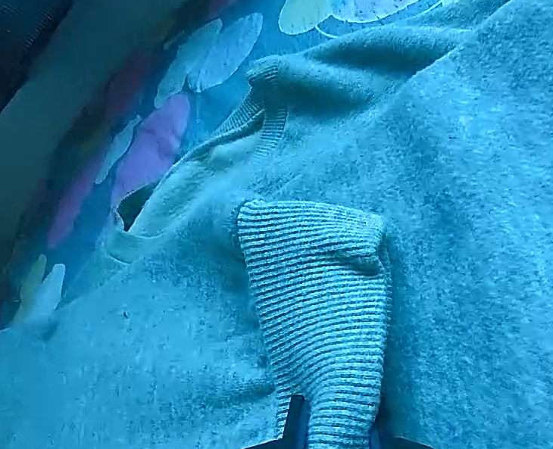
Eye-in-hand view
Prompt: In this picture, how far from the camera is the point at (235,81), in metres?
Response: 0.324 metres

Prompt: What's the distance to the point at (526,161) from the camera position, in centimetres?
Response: 11.4 centimetres

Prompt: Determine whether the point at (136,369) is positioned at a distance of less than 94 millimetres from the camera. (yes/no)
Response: no

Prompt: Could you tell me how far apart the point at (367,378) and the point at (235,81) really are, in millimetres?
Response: 265 millimetres

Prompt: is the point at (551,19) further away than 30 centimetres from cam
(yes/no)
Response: no

